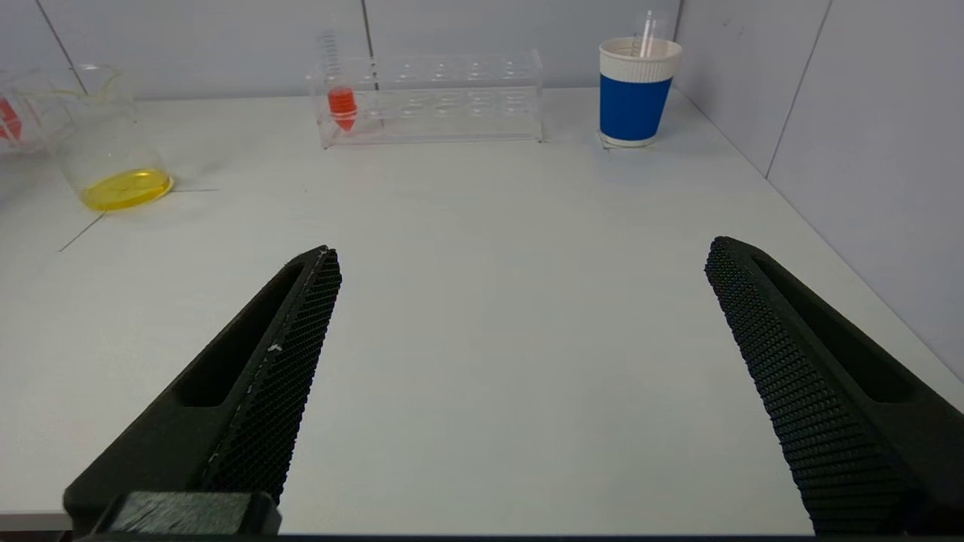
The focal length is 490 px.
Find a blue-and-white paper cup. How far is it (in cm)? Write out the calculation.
Location: (634, 76)
Edge pixels: (640, 57), (640, 145)
Span in pixels = 145 − 57 = 88 px
Actual span ≈ 8.6 cm
Depth = focal length × actual span / span in pixels = 490 × 8.6 / 88 = 47.9 cm
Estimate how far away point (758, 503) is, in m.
0.213
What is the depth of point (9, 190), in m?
0.466
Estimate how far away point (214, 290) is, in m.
0.339
